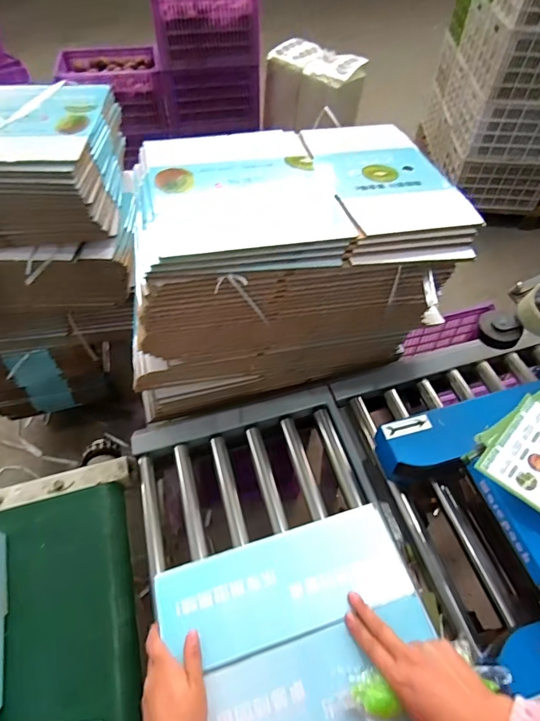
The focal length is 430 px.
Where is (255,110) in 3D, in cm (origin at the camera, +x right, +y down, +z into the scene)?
(-7.1, -119.3, 204.9)

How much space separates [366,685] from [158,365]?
1.798 feet

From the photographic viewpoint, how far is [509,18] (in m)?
1.536

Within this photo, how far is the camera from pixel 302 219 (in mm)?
662

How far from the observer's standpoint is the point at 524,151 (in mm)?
1867

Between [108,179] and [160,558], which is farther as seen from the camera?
[108,179]

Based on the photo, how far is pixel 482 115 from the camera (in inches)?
70.14

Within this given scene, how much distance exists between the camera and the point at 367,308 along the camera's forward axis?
72.8cm

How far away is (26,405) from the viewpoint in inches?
54.07

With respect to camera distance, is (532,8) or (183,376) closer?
(183,376)

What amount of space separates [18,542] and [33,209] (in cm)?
62.4

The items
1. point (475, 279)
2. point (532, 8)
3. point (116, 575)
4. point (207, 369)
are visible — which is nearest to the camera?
point (116, 575)

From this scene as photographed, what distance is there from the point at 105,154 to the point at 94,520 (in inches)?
29.33

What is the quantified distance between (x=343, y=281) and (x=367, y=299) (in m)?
0.066

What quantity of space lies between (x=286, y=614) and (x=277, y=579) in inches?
1.46

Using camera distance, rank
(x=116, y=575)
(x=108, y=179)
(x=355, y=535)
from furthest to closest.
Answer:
(x=108, y=179)
(x=116, y=575)
(x=355, y=535)

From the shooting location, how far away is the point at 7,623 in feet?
1.994

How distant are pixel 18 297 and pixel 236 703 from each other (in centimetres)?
95.1

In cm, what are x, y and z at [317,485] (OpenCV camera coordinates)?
(8.2, 21.6, 74.4)

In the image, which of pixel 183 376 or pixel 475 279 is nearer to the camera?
pixel 183 376

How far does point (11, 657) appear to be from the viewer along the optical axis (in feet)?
1.932

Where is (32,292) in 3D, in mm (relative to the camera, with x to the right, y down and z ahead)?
(-561, -161, 1015)

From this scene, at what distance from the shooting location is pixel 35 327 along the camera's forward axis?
3.686ft
